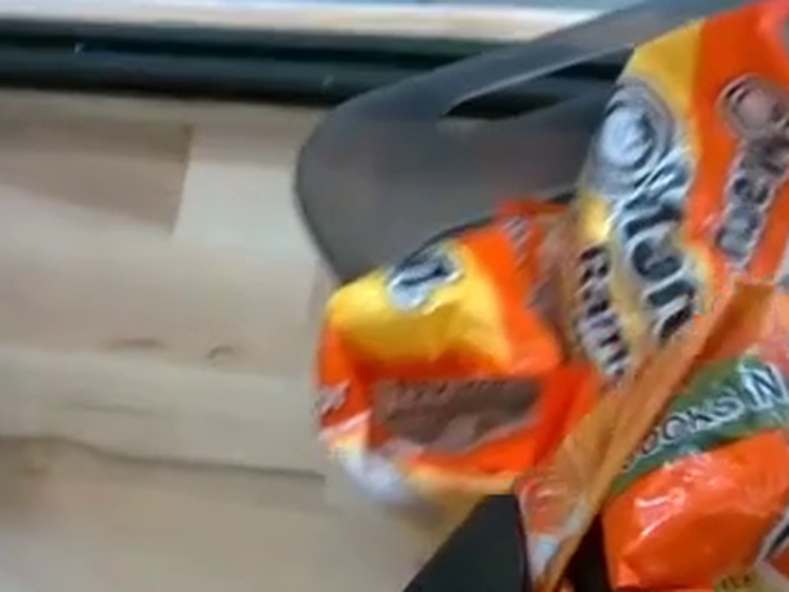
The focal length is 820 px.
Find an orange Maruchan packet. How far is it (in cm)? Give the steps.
Position in the image: (443, 378)
Endpoints: (317, 368), (558, 347)
Size in pixels = sqrt((558 - 317)**2 + (368 - 347)**2) = 242 px
True size ~ 4.8 cm
Distance = focal length * true size / size in pixels = 820 * 4.8 / 242 = 16.3 cm
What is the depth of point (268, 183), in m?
0.293
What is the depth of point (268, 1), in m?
0.293
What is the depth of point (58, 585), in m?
0.284
